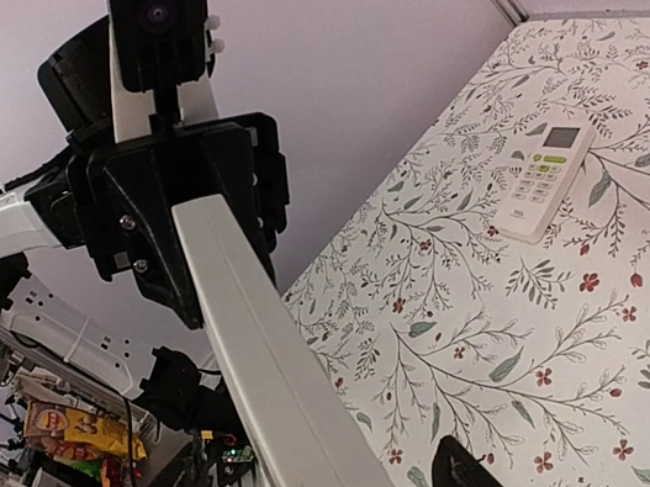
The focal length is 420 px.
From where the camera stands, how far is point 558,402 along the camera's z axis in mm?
243

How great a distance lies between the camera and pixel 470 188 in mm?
458

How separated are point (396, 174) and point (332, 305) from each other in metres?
0.217

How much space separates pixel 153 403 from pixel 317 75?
20.03 inches

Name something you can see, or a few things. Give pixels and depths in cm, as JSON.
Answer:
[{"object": "remote", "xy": [545, 181], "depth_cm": 34.5}, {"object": "small screen", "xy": [561, 138], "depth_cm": 35.6}]

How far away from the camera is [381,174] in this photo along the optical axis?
0.681 meters

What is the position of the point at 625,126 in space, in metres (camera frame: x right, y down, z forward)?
(0.281, -0.109, 0.314)

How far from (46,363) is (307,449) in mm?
796

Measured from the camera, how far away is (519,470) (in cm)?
23.4

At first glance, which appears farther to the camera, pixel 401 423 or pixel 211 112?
pixel 401 423

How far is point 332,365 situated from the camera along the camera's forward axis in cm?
46.4

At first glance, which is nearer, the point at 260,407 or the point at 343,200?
the point at 260,407

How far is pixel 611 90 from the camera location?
0.349 meters

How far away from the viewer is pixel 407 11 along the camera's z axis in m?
0.590

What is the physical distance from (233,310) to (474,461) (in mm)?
67

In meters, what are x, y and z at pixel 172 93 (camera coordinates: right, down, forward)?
(-0.066, -0.066, 0.168)

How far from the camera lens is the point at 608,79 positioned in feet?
1.175

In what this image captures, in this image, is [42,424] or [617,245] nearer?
[617,245]
